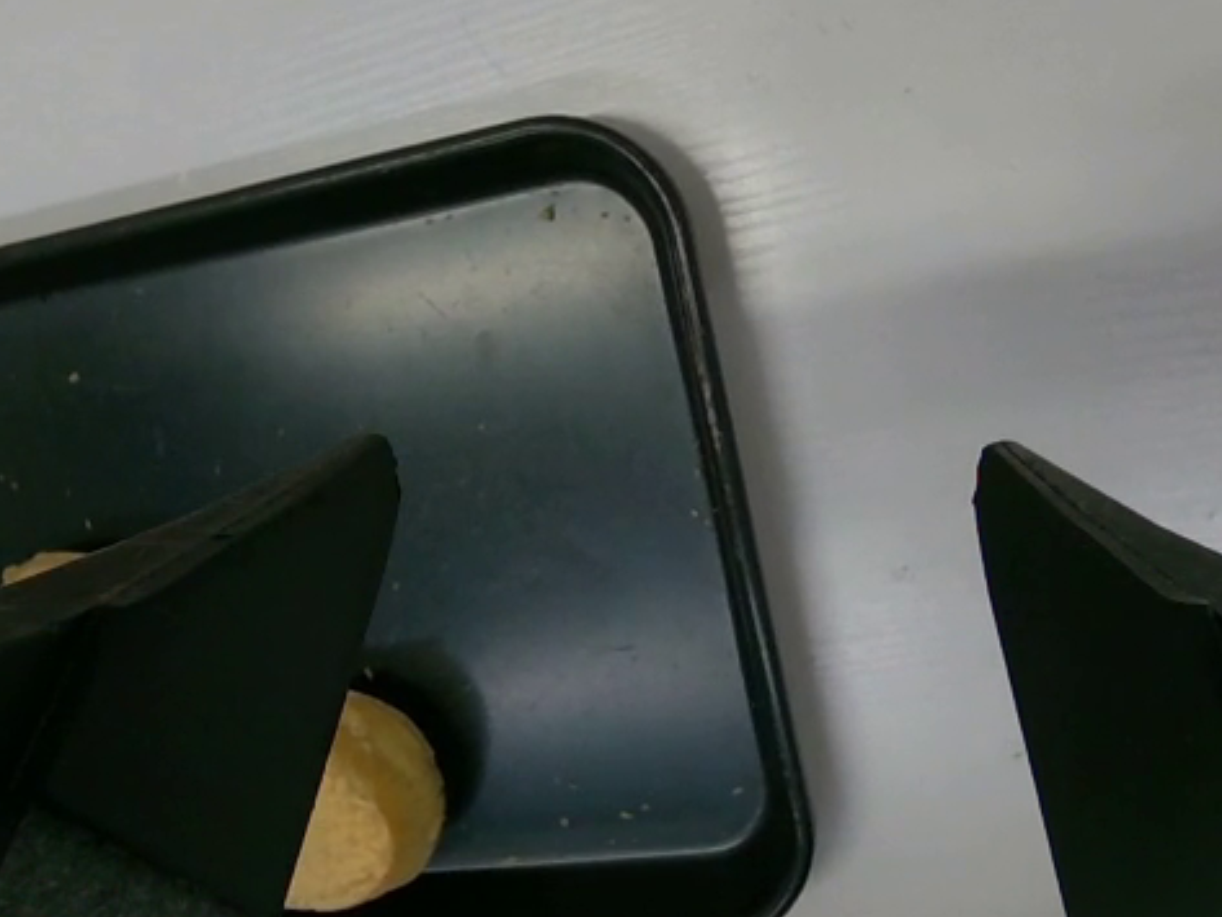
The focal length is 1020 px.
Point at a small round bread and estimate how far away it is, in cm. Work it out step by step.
Location: (378, 812)
Opposite edges: (350, 907), (406, 719)
Apparent span = √((406 - 350)² + (907 - 719)²) = 196 px
Physical span ≈ 5.4 cm
Depth = focal length × physical span / apparent span = 1020 × 5.4 / 196 = 28.1 cm
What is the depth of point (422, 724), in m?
0.321
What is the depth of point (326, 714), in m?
0.126
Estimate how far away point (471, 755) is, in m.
0.320
